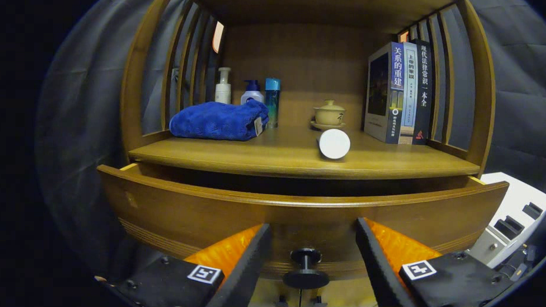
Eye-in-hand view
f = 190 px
Going straight from the surface at (439, 97) to the surface at (325, 129) covers 303 mm.
Going straight from the surface at (323, 104) to the countertop at (283, 156) covers 374 mm.
Going straight from the white cylinder at (333, 143) to the surface at (315, 89) covers 376 mm.
Going straight from the surface at (387, 213) to the folded blue towel at (219, 121) covers 305 mm.
Going straight from the surface at (435, 256) to the surface at (179, 145) covers 360 mm.
The z-distance from the camera to the white cylinder at (333, 143) is 233 mm.
The nearer to the camera, of the countertop at (283, 156) and the folded blue towel at (219, 121), is the countertop.
The depth gap between the surface at (435, 256) and the farther surface at (387, 213) is 74 mm.
